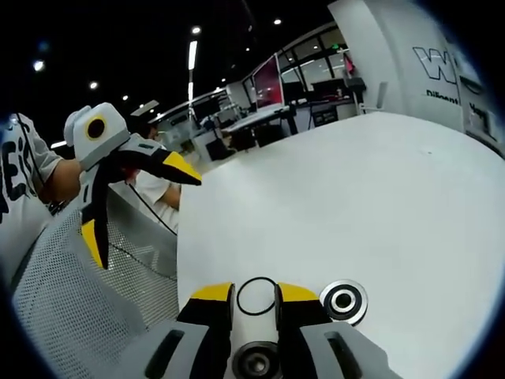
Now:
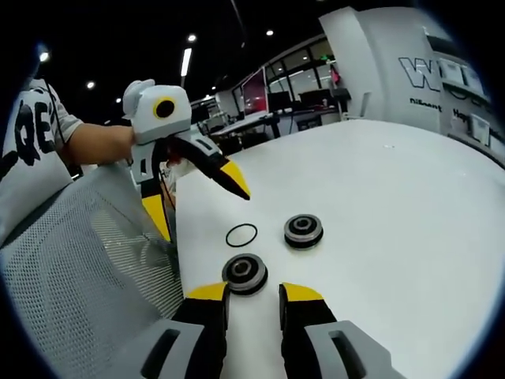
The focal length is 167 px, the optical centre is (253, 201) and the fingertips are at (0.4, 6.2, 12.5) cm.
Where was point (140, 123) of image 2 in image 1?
[79, 151]
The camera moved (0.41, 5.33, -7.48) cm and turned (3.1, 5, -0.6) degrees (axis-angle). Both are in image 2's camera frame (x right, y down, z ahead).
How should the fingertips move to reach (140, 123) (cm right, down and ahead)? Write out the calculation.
Match in image 1: (79, 151)
Lens distortion: too large to triangulate
Depth ≈ 13.7 cm
Right of the camera ≈ -12.5 cm
Down from the camera ≈ -8.5 cm
Offset = (right, down, depth) - fingertips = (-12.5, -8.5, 13.7) - (0.4, 6.2, 12.5) = (-12.9, -14.7, 1.2) cm
Between the fingers? no
